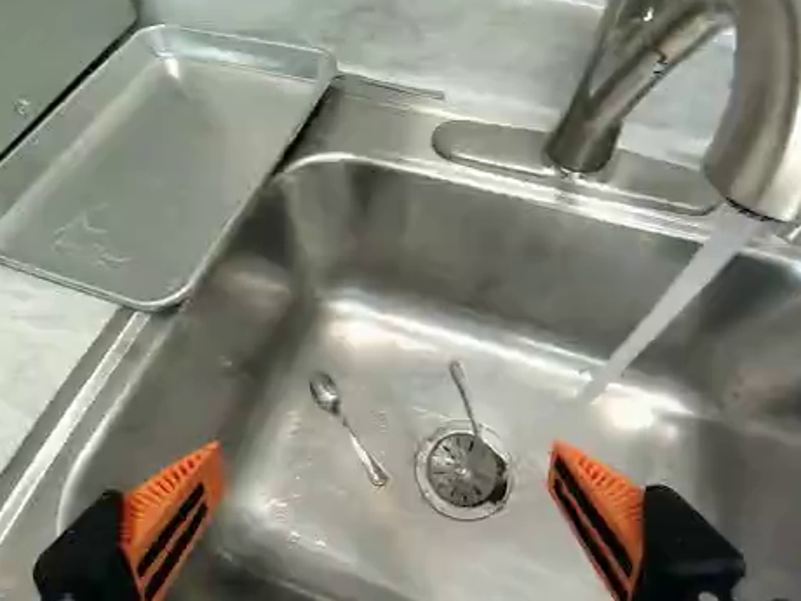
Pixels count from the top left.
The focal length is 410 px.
What's the distance to the spoon at (323, 387) from the camera position? Tell me briefly.
=> Approximately 50.2 centimetres.
Give me the width of the circular drain, please. Tell me briefly.
=> About 10.5 centimetres across.
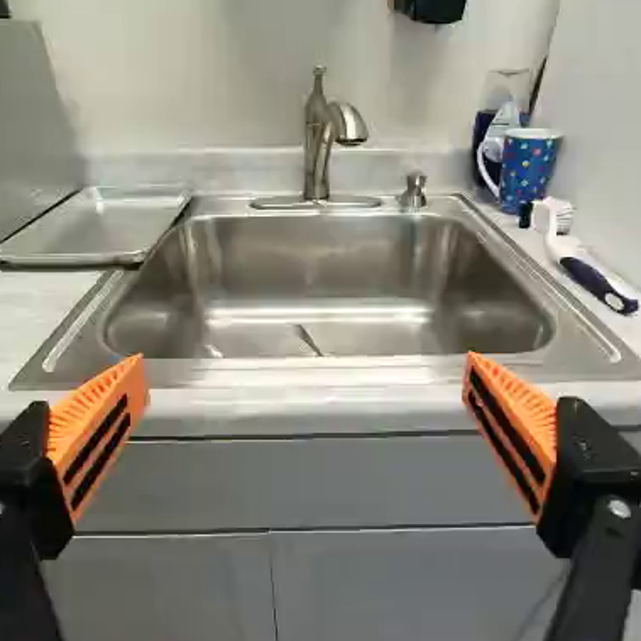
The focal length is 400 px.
What's the distance to the faucet at (332, 122) from the camera position? Tell me briefly.
=> Approximately 58.9 centimetres.
Give me the width of the dotted blue mug, please. Tell me briefly.
=> About 7.7 centimetres across.
